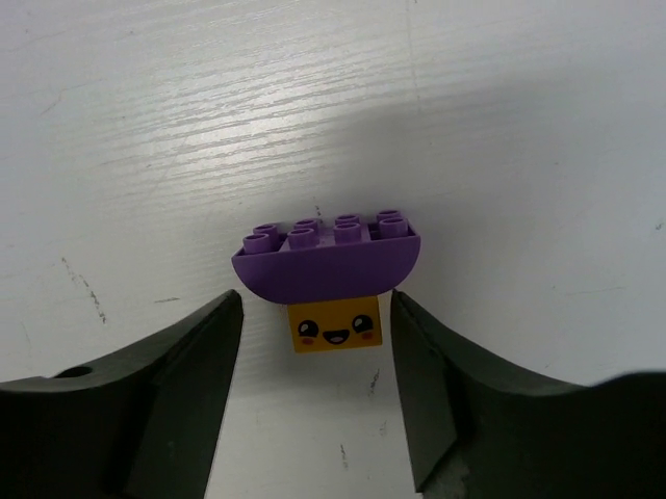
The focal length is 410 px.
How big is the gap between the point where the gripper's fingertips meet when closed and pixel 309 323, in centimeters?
0.9

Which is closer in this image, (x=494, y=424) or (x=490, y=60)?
(x=494, y=424)

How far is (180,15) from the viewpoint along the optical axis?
0.146 metres

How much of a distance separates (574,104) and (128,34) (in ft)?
0.549

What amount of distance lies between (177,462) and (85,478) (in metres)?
0.032

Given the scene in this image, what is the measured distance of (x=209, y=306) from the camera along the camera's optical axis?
0.127 m

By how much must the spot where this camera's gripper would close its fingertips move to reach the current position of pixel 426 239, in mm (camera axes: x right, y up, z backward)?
(44, 23, -17)

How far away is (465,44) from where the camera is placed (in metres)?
0.146

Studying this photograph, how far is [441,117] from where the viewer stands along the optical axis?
153mm

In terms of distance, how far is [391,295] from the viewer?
0.535ft

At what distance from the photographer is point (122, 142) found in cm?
15.9

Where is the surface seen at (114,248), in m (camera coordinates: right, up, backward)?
(-0.092, 0.003, -0.171)

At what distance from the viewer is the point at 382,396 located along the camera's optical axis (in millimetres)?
187

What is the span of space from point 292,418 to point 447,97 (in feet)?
0.508

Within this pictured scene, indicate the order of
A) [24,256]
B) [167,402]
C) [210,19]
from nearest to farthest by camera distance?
[167,402], [210,19], [24,256]

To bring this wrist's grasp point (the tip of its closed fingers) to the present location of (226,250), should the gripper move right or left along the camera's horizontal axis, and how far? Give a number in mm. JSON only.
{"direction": "left", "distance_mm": 38}

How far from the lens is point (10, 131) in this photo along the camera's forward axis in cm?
15.8

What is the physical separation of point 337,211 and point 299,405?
0.093 m

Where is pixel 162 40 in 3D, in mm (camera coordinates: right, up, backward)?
(-63, 79, -148)

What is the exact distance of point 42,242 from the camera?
0.171 m

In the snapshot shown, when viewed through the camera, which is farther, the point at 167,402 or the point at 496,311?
the point at 496,311

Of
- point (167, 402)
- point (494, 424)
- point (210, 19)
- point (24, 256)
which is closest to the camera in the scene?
point (494, 424)

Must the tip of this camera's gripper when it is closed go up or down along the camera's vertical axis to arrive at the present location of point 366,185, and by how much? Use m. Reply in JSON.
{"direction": "up", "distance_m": 0.044}

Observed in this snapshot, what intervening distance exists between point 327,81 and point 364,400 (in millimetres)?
138

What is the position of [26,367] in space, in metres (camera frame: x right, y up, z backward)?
(-0.143, -0.052, -0.188)

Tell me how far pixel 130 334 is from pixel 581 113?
0.207m

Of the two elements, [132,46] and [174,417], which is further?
[132,46]
